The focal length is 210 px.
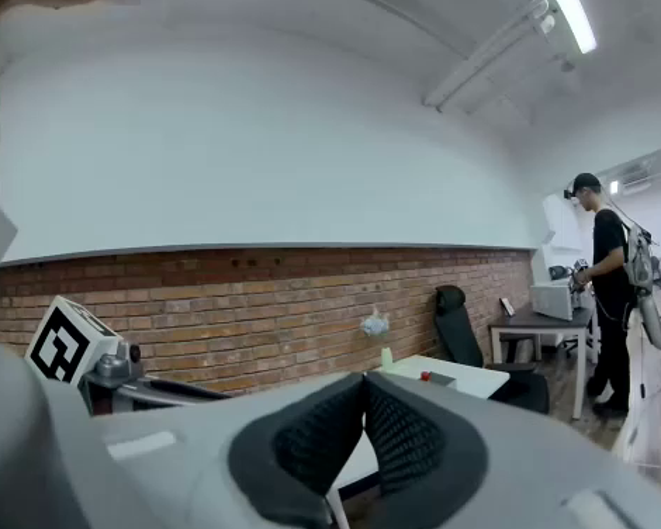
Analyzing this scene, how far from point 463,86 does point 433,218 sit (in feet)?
4.439

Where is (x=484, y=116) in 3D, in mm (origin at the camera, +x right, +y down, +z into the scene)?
(1829, -1883, 1890)

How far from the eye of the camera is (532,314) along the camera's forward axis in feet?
4.517

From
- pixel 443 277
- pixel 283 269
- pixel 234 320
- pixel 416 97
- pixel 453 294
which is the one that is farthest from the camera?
pixel 416 97

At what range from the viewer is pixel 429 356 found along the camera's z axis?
122.1 centimetres

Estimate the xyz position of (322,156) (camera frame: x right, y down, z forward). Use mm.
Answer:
(-52, -573, 1071)

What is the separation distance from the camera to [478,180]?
1634 millimetres

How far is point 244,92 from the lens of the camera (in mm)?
981

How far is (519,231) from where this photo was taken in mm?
1809

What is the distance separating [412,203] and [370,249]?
16.08 inches

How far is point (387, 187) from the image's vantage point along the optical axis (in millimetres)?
1184

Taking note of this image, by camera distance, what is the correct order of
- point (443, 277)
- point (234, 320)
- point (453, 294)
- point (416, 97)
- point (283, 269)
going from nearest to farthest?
1. point (234, 320)
2. point (283, 269)
3. point (453, 294)
4. point (443, 277)
5. point (416, 97)

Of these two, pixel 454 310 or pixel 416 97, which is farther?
pixel 416 97

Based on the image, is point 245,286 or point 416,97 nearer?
point 245,286

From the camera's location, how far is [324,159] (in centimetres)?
107.0

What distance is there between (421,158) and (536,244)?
85.19 inches

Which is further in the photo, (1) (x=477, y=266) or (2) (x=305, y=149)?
(1) (x=477, y=266)

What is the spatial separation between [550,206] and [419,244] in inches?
114.19

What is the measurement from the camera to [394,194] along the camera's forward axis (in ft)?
3.908

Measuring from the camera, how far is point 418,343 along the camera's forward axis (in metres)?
1.209

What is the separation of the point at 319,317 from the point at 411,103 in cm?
188.0

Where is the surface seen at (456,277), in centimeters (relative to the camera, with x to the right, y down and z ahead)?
(96.4, 10.2, 144.8)

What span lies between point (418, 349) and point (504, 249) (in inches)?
63.94
